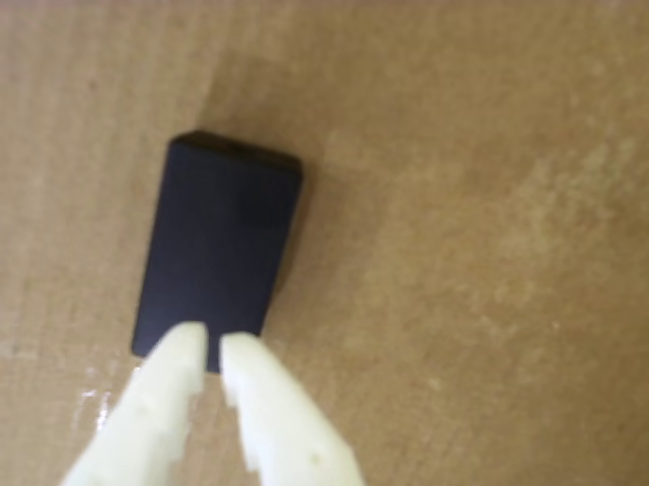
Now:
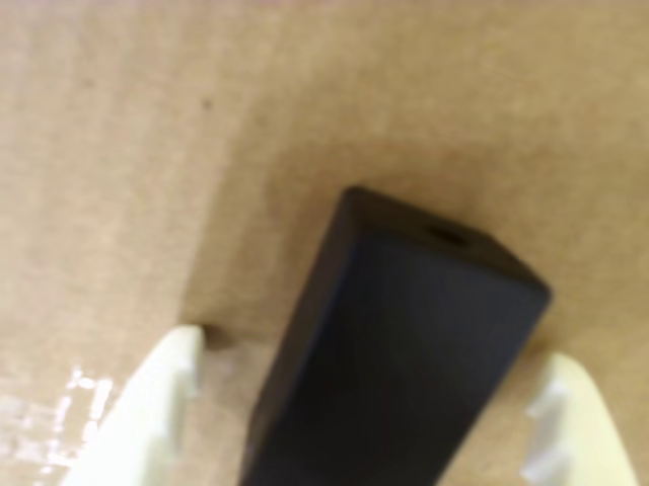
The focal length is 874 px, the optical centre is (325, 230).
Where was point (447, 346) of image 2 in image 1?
[249, 219]
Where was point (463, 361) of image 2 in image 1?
[261, 229]
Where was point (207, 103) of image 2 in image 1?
[92, 85]
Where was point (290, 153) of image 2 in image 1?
[151, 112]
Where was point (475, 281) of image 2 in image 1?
[255, 174]
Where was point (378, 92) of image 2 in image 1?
[201, 66]
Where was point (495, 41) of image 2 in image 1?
[269, 26]
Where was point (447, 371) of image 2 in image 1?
[253, 236]
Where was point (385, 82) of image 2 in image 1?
[204, 59]
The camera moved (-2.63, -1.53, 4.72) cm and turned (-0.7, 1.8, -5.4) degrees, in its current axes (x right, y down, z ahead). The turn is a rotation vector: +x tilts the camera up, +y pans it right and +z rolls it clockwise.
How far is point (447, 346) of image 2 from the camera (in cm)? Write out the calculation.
In image 1: (249, 219)
Lens distortion: small
Corrected for the turn = (249, 219) rotated by (0.7, -1.8, 5.4) degrees = (223, 200)
Disparity in x = 223 - 447 = -224 px
Pixels from centre = 223 - 325 = -102 px
Depth = (focal length × move right - pixels from centre × move ahead) / disparity = (874 × (-2.63) - (-102) × 4.72) / (-224) = (-2298.62 - (-481.44)) / (-224) = -1817.18 / (-224) = 8.1 cm
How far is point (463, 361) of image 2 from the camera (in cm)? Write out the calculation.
In image 1: (261, 229)
Lens distortion: small
Corrected for the turn = (261, 229) rotated by (0.7, -1.8, 5.4) degrees = (234, 211)
Disparity in x = 234 - 463 = -229 px
Pixels from centre = 234 - 325 = -91 px
Depth = (focal length × move right - pixels from centre × move ahead) / disparity = (874 × (-2.63) - (-91) × 4.72) / (-229) = (-2298.62 - (-429.52)) / (-229) = -1869.1 / (-229) = 8.2 cm
